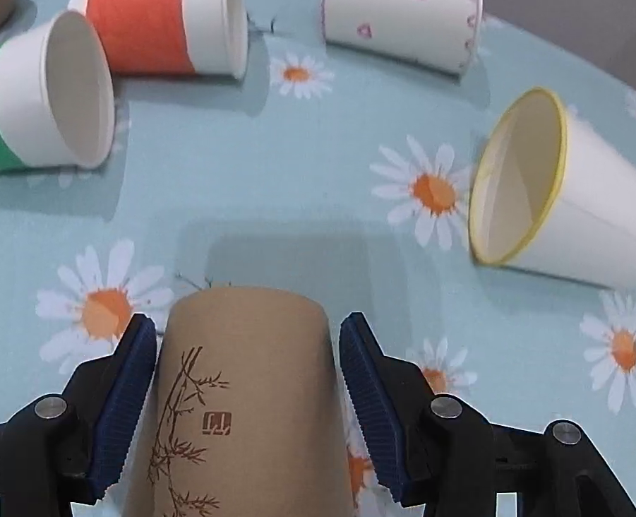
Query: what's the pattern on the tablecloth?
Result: It has white daisies with orange centers on light blue.
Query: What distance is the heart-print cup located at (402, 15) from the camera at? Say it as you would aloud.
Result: twenty-one centimetres
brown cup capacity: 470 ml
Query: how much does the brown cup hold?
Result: 470 ml
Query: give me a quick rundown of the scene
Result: Several cups are lying on their sides on a light blue cloth with a daisy print. A brown cup with a bamboo design sits between the two gripper fingers at the bottom. The others are mostly white, with red, green, yellow or heart decorations.
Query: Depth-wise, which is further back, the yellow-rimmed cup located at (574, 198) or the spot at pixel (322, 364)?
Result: the yellow-rimmed cup located at (574, 198)
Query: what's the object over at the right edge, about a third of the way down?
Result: a white cup with a yellow rim
